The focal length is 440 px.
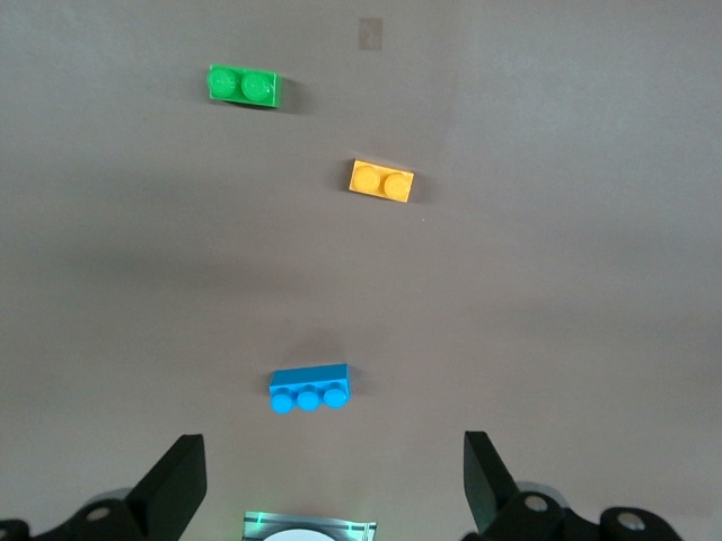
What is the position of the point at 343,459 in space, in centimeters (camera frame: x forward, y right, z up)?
(61.1, -2.9, -25.8)

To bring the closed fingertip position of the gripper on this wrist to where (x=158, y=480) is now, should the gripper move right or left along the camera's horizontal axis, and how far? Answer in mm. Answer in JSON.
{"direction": "left", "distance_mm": 46}

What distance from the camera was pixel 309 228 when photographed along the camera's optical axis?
0.503 meters

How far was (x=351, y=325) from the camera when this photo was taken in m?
0.543

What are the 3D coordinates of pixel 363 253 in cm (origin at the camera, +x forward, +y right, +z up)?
(51.4, -0.1, 2.6)

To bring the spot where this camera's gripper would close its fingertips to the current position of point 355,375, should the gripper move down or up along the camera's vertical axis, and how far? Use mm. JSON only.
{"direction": "down", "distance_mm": 68}

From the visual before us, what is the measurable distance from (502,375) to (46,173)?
59.0 centimetres

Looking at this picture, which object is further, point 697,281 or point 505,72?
point 697,281

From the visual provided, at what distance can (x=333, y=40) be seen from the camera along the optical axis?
1.446 ft

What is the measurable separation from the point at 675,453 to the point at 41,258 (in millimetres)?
877

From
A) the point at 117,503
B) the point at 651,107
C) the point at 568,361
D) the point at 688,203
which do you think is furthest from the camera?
the point at 568,361

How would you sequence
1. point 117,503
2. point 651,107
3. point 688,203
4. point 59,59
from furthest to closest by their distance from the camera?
point 688,203 → point 651,107 → point 59,59 → point 117,503

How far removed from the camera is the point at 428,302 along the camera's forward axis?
0.537 meters

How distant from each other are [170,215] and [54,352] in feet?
0.787

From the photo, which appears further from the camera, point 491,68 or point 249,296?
point 249,296

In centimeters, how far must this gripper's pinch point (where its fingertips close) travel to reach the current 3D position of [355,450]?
47.8

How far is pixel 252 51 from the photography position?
1.447 feet

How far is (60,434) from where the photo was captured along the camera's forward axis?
58.1 centimetres

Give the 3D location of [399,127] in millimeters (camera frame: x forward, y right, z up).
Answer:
(471, 38, 159)

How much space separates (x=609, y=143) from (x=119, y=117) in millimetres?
532

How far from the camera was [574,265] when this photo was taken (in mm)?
526

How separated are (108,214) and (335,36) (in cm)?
31.5

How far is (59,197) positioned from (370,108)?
0.358 metres

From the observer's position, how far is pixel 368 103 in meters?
0.462

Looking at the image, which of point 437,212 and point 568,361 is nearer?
point 437,212

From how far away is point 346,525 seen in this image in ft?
2.144

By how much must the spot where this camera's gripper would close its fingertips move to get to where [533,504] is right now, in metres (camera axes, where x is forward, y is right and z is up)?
(-0.062, 0.050, 0.008)
